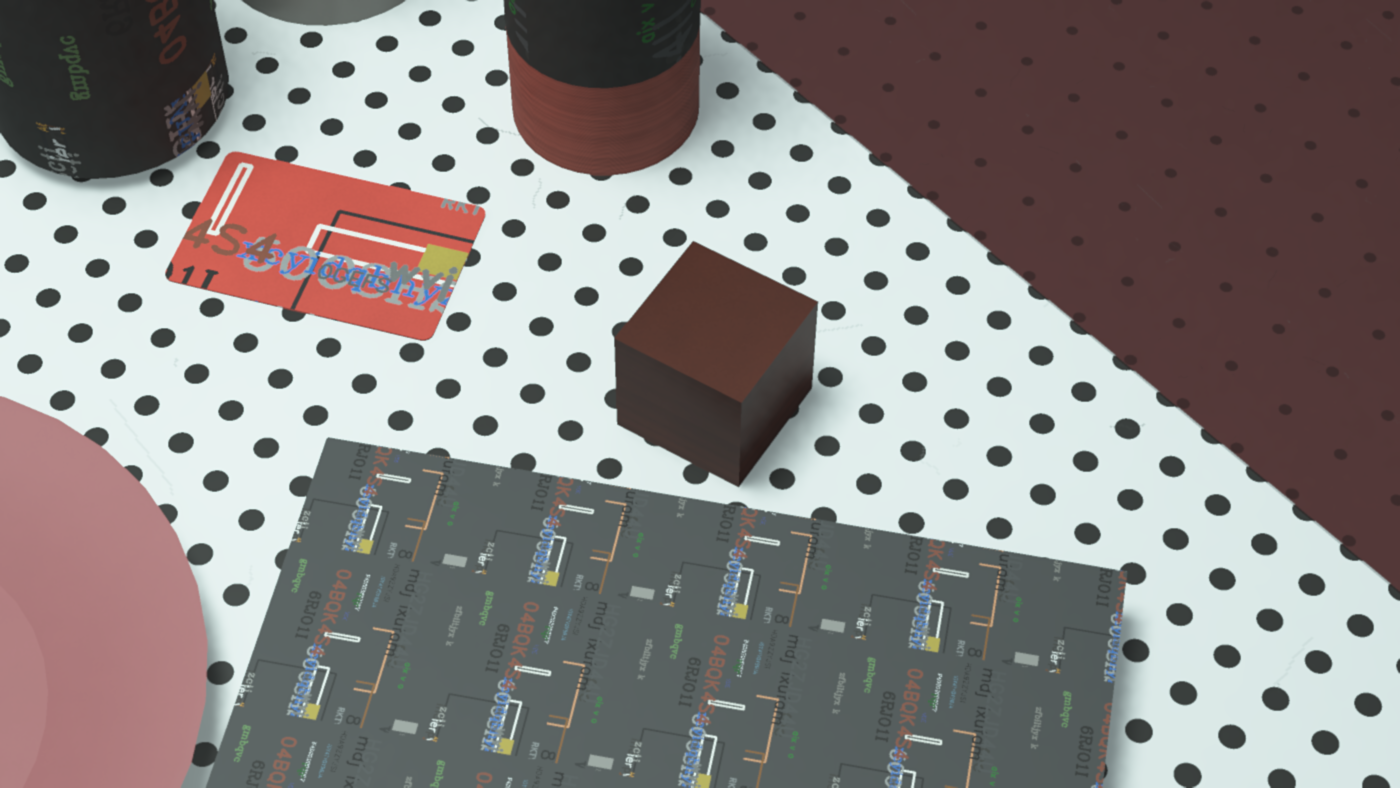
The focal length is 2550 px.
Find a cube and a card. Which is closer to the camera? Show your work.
Cube: at (715, 362), depth ≈ 70.4 cm
Card: at (327, 245), depth ≈ 78.0 cm
Comparison: 70.4 < 78.0
Closer: cube
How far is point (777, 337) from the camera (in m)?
0.71
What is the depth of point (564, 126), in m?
0.78
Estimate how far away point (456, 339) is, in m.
0.76
